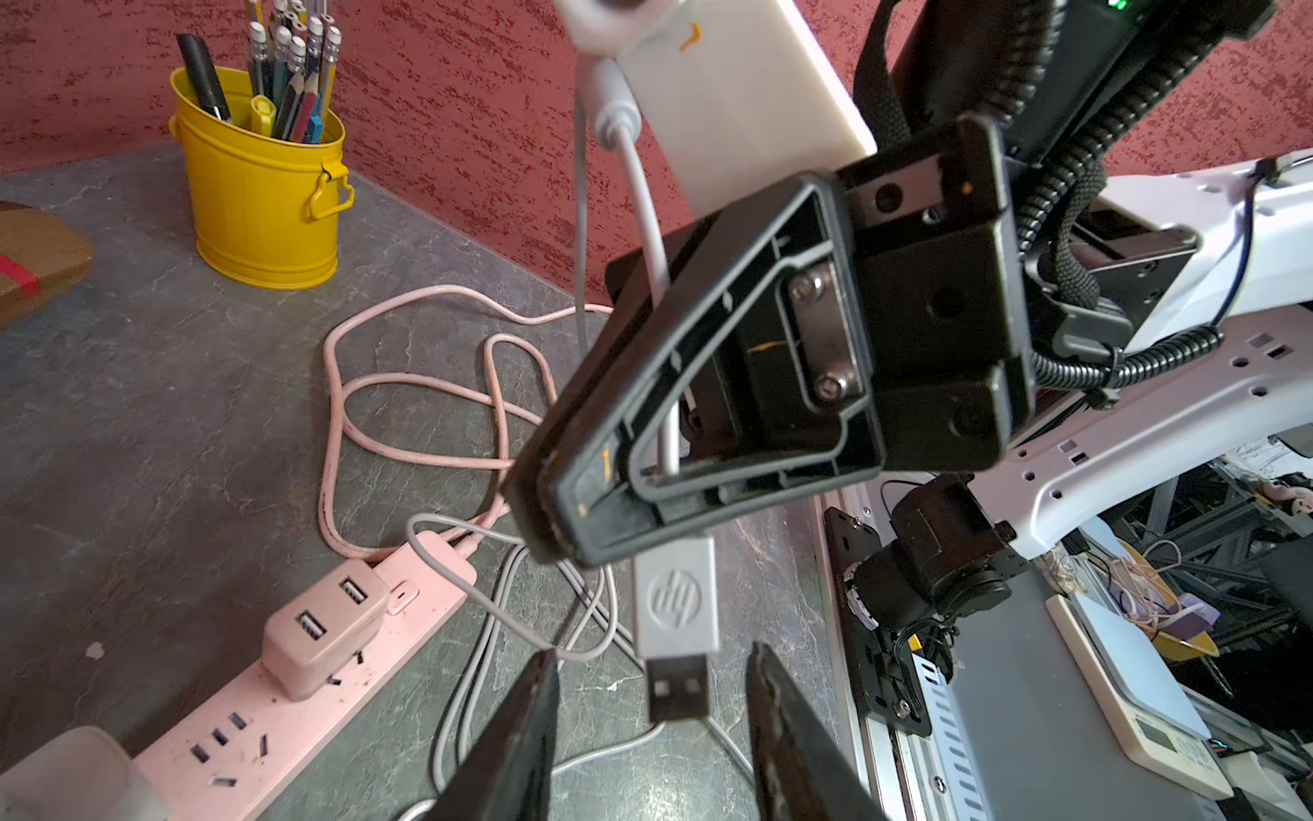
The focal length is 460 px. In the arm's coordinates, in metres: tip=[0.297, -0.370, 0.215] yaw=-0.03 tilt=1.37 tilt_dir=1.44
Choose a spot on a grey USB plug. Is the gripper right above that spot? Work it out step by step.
Grey USB plug: pixel (674, 604)
Where the gripper would land: (652, 667)
Gap right in the image ≈ -0.005 m (as if seen from straight overhead; perspective puts the point's pixel right of the landing spot)
Gap up in the image ≈ 0.003 m
Image right, in the arm's axes = (cos(yaw), sin(yaw)) = (cos(-0.03), sin(-0.03)) = (1.000, -0.030)
Image up, in the arm's axes = (-sin(yaw), cos(yaw)) = (0.030, 1.000)
Move = gap right × image right + gap up × image up = -0.005 × (1.000, -0.030) + 0.003 × (0.030, 1.000) = (-0.005, 0.003) m
Goal = tip + move = (0.297, -0.370) + (-0.005, 0.003) = (0.292, -0.367) m
Length of the move = √((-0.005)² + 0.003²) = 0.006 m
Lined up (within 0.02 m)? 0.006 < 0.02, so yes
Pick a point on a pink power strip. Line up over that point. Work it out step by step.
Pink power strip: pixel (284, 718)
Where the gripper would land: (652, 667)
Gap right in the image ≈ -0.090 m
Gap up in the image ≈ 0.030 m (as if seen from straight overhead; perspective puts the point's pixel below the landing spot)
Image right, in the arm's axes = (cos(yaw), sin(yaw)) = (cos(-0.03), sin(-0.03)) = (1.000, -0.030)
Image up, in the arm's axes = (-sin(yaw), cos(yaw)) = (0.030, 1.000)
Move = gap right × image right + gap up × image up = -0.090 × (1.000, -0.030) + 0.030 × (0.030, 1.000) = (-0.089, 0.033) m
Goal = tip + move = (0.297, -0.370) + (-0.089, 0.033) = (0.208, -0.337) m
Length of the move = √((-0.089)² + 0.033²) = 0.095 m
Lined up to begin with (within 0.02 m)? 0.095 ≥ 0.02, so no
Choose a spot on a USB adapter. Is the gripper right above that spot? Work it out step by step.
USB adapter: pixel (324, 625)
Where the gripper would land: (652, 667)
Gap right in the image ≈ -0.085 m
Gap up in the image ≈ 0.049 m
Image right, in the arm's axes = (cos(yaw), sin(yaw)) = (cos(-0.03), sin(-0.03)) = (1.000, -0.030)
Image up, in the arm's axes = (-sin(yaw), cos(yaw)) = (0.030, 1.000)
Move = gap right × image right + gap up × image up = -0.085 × (1.000, -0.030) + 0.049 × (0.030, 1.000) = (-0.084, 0.052) m
Goal = tip + move = (0.297, -0.370) + (-0.084, 0.052) = (0.213, -0.318) m
Length of the move = √((-0.084)² + 0.052²) = 0.099 m
Lined up (within 0.02 m)? 0.099 ≥ 0.02, so no
